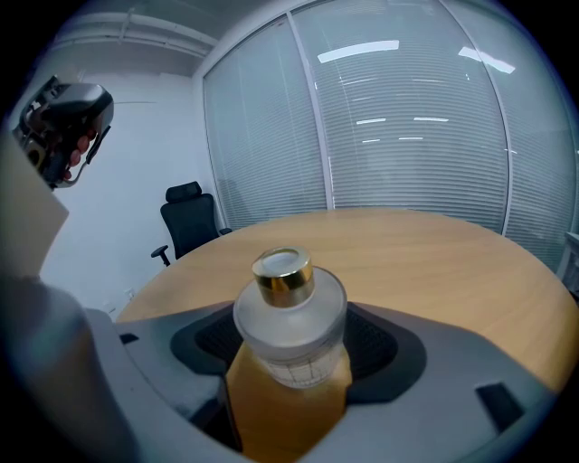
Which of these is closer to the viewer: the spot at [212, 164] or the spot at [324, 207]?
the spot at [324, 207]

Estimate how far from the lens the spot at [225, 150] is.
roughly 39.5 in

Give the depth of the spot at [270, 305] relative to the camera.
roughly 2.8 in

Camera distance of the spot at [322, 193]?
roughly 30.6 in

Camera distance of the spot at [213, 176]?
roughly 46.4 in

What is the distance between the camera and the spot at [303, 134]?
roughly 27.0 in

what's the real distance the spot at [303, 134] to the spot at [225, 150]
roughly 28.6 in

